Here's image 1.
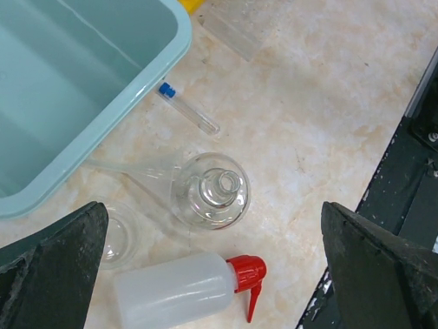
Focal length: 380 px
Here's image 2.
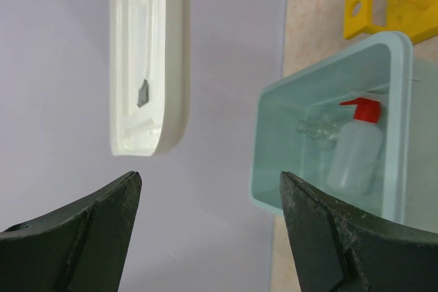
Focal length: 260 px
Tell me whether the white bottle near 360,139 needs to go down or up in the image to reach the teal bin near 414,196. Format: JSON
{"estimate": "down"}

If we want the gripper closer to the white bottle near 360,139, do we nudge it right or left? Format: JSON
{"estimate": "right"}

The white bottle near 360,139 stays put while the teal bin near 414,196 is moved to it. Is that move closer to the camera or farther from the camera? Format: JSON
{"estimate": "farther"}

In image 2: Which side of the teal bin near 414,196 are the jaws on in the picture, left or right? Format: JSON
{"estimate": "left"}

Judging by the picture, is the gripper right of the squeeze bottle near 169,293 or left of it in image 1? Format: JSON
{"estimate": "right"}

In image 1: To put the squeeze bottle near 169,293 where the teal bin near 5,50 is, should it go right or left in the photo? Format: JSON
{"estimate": "left"}

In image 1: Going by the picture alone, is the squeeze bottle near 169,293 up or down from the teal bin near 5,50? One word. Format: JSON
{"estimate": "down"}

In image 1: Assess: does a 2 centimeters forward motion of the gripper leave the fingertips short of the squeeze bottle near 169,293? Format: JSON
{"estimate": true}

